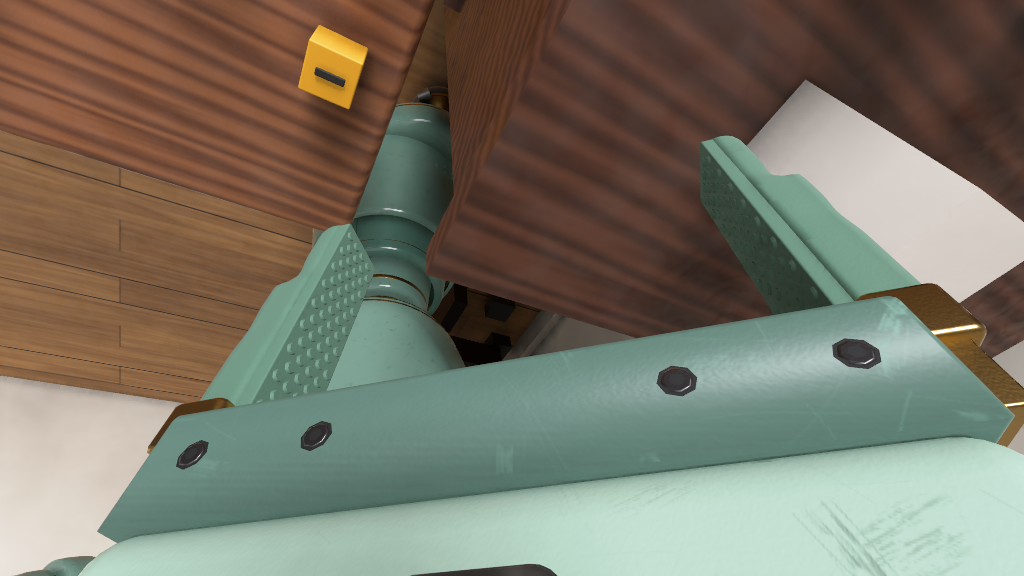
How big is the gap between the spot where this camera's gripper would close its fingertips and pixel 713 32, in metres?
0.23

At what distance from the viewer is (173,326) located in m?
1.77

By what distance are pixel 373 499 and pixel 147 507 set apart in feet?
0.11

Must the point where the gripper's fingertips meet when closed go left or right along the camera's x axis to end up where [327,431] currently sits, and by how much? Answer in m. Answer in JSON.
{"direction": "left", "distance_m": 0.030}

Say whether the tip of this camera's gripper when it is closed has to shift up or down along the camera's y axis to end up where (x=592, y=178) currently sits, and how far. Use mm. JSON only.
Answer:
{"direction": "up", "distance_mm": 57}

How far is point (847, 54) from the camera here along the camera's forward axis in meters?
0.31

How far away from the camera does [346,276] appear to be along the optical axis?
14.4 cm

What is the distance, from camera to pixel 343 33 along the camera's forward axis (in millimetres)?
471

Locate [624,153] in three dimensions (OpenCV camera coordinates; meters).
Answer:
(0.081, -0.097, 0.337)

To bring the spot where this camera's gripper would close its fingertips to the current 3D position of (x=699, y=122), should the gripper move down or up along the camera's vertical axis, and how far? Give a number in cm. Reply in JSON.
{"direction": "up", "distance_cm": 9.2}

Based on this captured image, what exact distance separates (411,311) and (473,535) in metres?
0.70

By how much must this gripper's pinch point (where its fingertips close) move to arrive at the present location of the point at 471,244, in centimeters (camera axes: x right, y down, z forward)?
(-3.6, -1.1, 22.7)

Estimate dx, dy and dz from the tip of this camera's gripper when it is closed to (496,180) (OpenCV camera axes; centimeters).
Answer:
(-1.4, -5.4, 18.9)

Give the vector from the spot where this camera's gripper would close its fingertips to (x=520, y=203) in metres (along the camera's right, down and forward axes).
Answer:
(0.003, -0.040, 0.205)

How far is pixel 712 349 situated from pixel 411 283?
2.861 feet

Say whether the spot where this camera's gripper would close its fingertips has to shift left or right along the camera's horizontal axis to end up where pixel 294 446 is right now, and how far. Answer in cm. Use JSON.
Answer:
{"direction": "left", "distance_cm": 3.4}

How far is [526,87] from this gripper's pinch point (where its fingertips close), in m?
0.18

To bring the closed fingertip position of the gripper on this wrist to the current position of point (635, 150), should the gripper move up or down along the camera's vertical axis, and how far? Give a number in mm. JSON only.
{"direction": "up", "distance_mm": 75}

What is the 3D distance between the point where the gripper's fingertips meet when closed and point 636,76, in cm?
20.2

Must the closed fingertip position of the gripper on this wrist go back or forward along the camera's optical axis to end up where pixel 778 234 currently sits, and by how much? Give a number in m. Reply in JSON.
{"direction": "back", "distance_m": 0.055}
